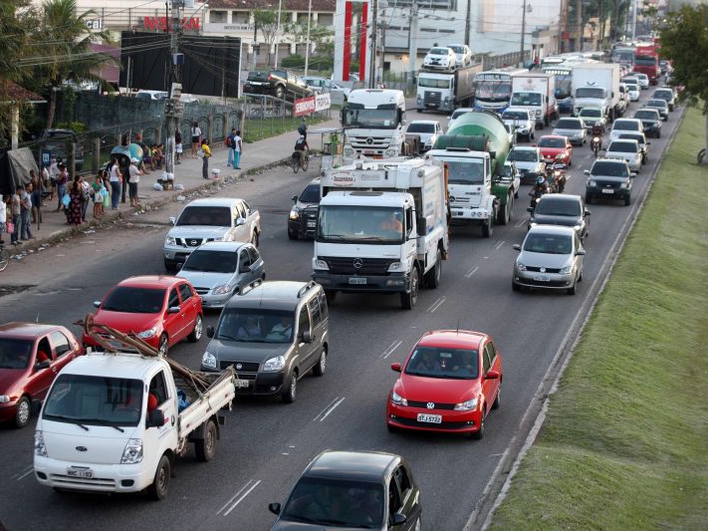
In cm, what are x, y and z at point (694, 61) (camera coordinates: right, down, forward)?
(1766, -1059, 6261)

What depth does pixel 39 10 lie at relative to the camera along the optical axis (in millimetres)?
70959

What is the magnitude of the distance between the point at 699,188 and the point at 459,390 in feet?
133

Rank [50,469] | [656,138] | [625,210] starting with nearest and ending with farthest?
1. [50,469]
2. [625,210]
3. [656,138]

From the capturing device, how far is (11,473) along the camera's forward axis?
17992 mm

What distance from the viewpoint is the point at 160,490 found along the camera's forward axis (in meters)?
16.9

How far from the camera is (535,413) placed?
22219 millimetres

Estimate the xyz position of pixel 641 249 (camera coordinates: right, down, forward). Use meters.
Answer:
(9.48, -0.52, 39.77)

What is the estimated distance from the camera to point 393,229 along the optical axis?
29105mm

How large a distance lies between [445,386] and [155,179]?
32013 mm

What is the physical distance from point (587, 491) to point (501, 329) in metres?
11.1

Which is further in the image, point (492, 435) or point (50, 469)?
point (492, 435)

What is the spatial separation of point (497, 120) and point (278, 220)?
9624 mm

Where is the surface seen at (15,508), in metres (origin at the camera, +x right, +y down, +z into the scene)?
(-4.64, 3.33, 16.58)

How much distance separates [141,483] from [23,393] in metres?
4.77

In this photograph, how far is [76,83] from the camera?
63755mm

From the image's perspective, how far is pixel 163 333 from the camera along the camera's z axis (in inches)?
962

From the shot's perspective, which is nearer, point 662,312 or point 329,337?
point 329,337

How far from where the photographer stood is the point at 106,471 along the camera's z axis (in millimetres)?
16140

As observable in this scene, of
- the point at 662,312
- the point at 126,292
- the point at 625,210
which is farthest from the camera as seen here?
the point at 625,210

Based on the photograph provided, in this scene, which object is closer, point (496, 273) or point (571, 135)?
point (496, 273)

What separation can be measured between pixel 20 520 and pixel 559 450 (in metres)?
8.55

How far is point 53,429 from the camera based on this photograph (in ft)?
54.0
